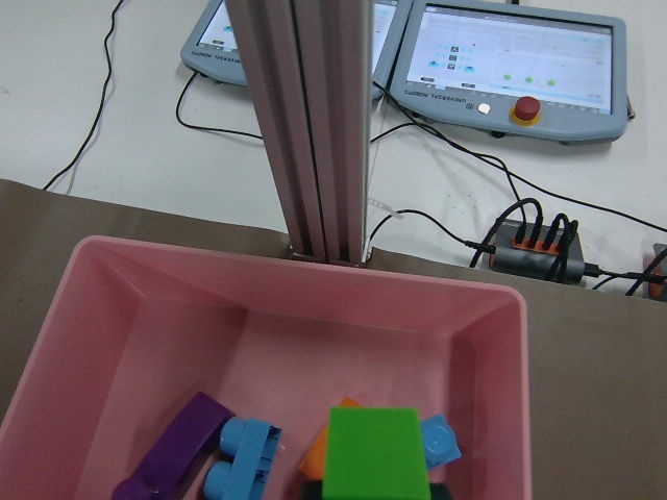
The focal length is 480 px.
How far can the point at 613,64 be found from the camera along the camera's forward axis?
25.37 inches

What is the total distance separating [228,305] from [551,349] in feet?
0.92

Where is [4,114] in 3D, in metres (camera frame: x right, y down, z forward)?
(-0.479, -0.195, 0.697)

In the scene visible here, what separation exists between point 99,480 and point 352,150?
1.061 feet

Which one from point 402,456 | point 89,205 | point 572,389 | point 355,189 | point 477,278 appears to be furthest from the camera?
point 89,205

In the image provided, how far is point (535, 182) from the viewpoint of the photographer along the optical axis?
1.988ft

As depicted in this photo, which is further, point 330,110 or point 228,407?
point 228,407

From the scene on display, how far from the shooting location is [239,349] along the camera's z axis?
1.367 ft

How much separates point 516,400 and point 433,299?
0.09 metres

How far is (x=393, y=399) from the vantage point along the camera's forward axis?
1.288 feet

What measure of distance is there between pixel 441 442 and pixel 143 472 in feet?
0.69

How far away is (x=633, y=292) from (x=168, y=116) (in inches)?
24.53

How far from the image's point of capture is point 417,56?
67.0 cm

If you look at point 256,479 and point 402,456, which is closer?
point 402,456

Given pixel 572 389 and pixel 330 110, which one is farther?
pixel 572 389

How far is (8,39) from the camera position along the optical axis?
30.27 inches

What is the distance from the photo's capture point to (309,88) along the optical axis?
0.24 m

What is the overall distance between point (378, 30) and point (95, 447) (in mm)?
618

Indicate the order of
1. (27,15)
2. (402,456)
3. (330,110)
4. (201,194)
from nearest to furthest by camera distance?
(402,456) < (330,110) < (201,194) < (27,15)

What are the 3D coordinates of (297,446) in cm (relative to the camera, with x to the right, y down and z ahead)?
(-2.9, 15.6, 38.0)

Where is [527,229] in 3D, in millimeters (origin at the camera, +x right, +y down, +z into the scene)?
(220, -21, 550)

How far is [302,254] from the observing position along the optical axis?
1.410ft

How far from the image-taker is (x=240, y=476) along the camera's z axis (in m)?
0.35
